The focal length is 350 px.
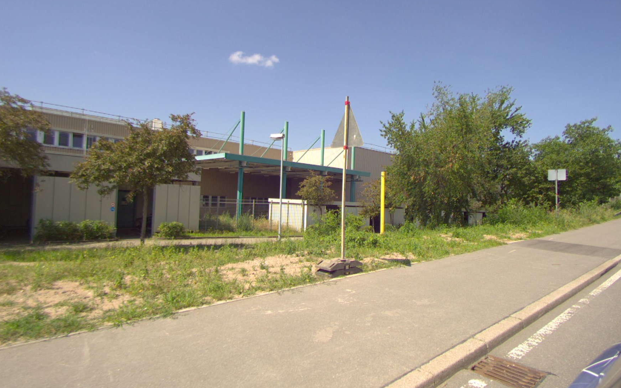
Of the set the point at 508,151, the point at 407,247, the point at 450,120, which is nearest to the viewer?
the point at 407,247

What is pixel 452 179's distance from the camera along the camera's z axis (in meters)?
17.8

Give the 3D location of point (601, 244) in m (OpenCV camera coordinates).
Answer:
(8.62, 1.45, 10.52)

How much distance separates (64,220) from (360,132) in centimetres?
1523

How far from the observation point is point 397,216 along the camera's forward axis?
104ft

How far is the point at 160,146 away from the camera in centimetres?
1211

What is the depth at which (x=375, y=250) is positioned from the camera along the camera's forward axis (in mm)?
8061

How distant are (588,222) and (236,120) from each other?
80.0 ft

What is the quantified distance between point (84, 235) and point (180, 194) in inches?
192

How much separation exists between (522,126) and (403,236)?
12.1 metres

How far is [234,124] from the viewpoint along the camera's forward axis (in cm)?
3010

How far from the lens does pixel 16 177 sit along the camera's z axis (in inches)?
723

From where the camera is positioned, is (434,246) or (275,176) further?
(275,176)

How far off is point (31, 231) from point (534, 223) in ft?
70.4

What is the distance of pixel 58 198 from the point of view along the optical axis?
15439 millimetres

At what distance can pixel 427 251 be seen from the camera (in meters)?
8.16

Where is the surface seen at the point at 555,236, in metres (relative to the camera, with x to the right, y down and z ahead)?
(8.46, 1.40, 12.28)

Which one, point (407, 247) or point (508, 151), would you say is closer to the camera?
point (407, 247)

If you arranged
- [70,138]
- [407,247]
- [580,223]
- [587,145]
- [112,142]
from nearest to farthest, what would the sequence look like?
[407,247] → [112,142] → [580,223] → [587,145] → [70,138]

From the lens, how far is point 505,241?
405 inches

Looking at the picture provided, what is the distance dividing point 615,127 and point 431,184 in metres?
33.9

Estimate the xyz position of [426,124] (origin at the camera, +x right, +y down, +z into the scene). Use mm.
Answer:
(6280, -3620, 19213)

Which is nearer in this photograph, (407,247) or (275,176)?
(407,247)
